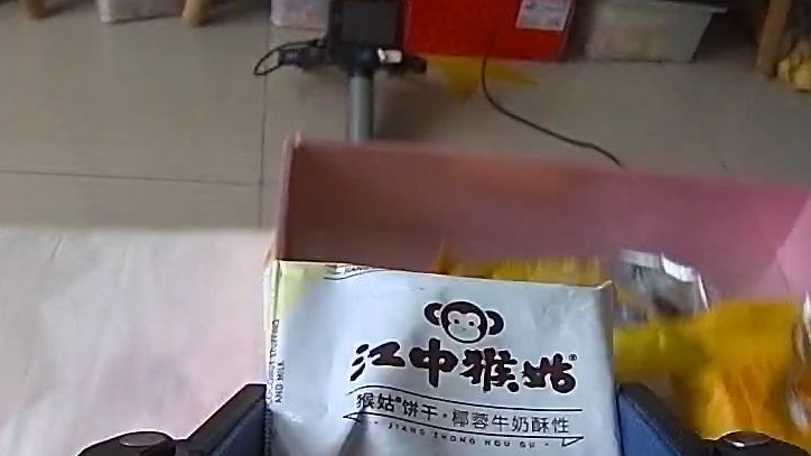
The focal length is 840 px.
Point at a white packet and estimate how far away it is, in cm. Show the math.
Pixel: (440, 410)
Endpoints: (270, 413), (615, 397)
Apparent size = sqrt((615 - 270)^2 + (413 - 397)^2) = 345 px
Actual size ≈ 5.9 cm
Depth = focal length * actual size / apparent size = 840 * 5.9 / 345 = 14.4 cm
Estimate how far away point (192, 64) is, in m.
1.018
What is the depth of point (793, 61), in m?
1.295
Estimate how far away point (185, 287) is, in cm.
32.1
